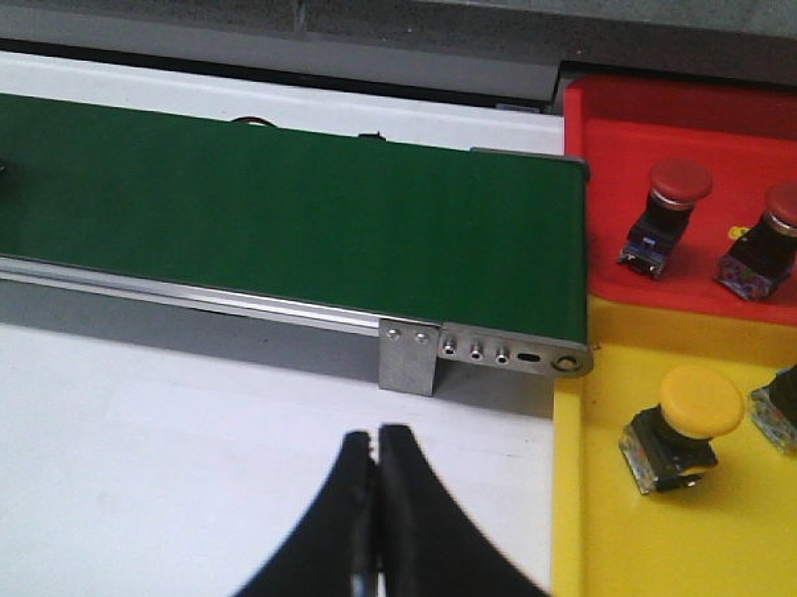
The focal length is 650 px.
Laterally, the yellow button @ (x=686, y=428) lies away from the gripper tips by 14.1cm right.
To be aimed dead at the yellow tray @ (x=600, y=556), I should move in my camera view down.
The Euclidean distance from the gripper fingertips to the red tray @ (x=600, y=198) is 44.1cm.
In the gripper's forward direction, the gap from the tips to the yellow button @ (x=686, y=428) measures 16.6cm.
